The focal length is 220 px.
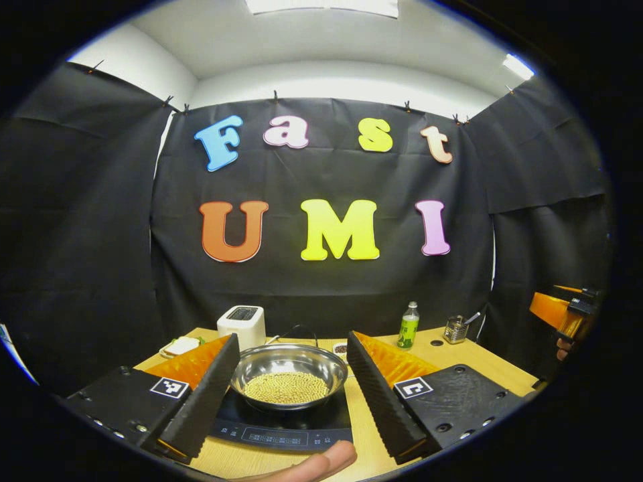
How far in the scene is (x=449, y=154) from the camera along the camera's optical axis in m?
0.883

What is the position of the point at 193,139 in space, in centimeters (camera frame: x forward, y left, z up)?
(84.1, 63.6, 60.5)

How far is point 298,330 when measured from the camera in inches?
32.74

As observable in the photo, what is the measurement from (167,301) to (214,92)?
1.410 meters

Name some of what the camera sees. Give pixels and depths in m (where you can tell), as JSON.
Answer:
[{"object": "table", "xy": [495, 367]}, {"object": "green bottle", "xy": [408, 325], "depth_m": 0.594}, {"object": "white toaster", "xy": [240, 325], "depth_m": 0.524}, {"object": "induction cooktop", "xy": [280, 429]}, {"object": "pot", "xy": [289, 375], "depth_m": 0.411}]

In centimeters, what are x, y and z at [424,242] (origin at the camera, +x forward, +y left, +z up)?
(87.1, -45.6, -0.6)

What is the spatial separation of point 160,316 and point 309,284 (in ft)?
2.370

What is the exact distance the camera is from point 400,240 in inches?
34.61

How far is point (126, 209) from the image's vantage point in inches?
23.94

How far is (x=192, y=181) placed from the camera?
2.728 ft

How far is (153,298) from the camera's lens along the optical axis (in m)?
0.703

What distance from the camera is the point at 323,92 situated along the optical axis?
38.33 inches

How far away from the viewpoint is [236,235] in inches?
33.43

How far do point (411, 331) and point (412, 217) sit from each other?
1.775 feet

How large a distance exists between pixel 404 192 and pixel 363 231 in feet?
0.920

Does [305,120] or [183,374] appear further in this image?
[305,120]

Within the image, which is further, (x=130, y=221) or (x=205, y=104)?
(x=205, y=104)

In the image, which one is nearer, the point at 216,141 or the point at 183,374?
the point at 183,374
